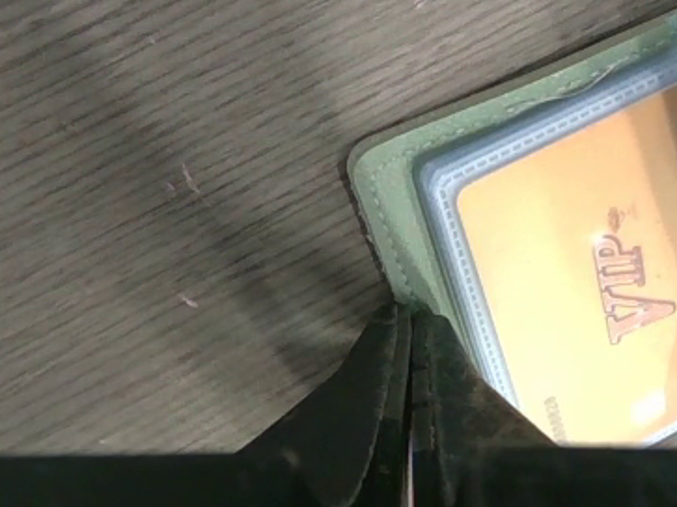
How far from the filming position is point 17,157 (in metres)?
0.12

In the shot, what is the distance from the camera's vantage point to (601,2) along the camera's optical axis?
125mm

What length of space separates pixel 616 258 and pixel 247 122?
72 mm

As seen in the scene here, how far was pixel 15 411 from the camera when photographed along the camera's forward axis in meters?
0.14

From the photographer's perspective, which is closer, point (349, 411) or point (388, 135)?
point (349, 411)

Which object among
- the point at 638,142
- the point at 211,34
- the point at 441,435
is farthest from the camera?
the point at 638,142

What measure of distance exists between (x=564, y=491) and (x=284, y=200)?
10.1cm

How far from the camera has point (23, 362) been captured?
0.443 feet

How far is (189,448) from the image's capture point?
0.16 meters

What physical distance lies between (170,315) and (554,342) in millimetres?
70

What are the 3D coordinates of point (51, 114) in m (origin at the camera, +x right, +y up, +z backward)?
(-0.039, 0.019, -0.113)

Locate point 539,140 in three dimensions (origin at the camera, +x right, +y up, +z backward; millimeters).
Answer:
(33, 18, -129)

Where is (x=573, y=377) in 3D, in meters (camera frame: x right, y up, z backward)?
(0.047, -0.025, -0.157)

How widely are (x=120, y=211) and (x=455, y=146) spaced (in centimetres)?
5.3

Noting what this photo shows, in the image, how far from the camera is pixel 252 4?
11.1 centimetres

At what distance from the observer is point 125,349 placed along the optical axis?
0.456 ft

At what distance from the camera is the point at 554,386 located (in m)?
0.16

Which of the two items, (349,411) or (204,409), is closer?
(349,411)

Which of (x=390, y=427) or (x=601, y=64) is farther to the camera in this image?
(x=601, y=64)

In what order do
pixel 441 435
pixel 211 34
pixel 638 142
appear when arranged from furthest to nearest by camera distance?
pixel 638 142 → pixel 211 34 → pixel 441 435

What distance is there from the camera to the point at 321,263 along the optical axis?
14.0cm

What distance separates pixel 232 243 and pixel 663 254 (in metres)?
0.08

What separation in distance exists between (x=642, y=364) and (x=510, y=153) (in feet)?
0.20
